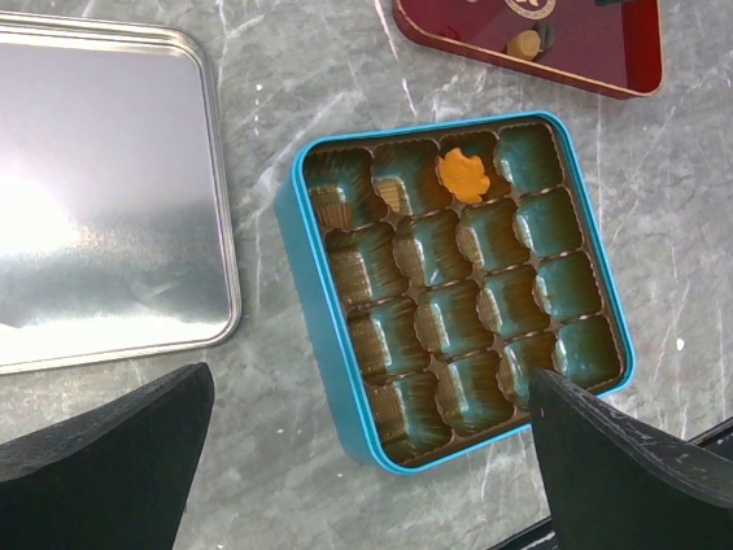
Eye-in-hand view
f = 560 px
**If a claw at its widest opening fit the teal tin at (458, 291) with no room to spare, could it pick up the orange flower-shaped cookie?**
yes

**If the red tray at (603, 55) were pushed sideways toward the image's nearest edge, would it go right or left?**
right

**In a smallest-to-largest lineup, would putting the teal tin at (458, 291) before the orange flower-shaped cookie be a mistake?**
yes

